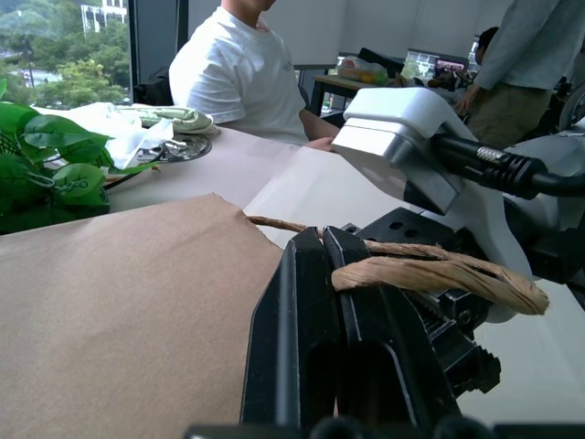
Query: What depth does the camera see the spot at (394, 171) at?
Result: 0.123 m
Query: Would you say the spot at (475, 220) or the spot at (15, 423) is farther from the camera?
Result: The spot at (475, 220)
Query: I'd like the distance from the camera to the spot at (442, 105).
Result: 0.116 m
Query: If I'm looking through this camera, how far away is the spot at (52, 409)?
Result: 0.106 m
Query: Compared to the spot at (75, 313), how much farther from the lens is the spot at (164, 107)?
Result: 0.512 m
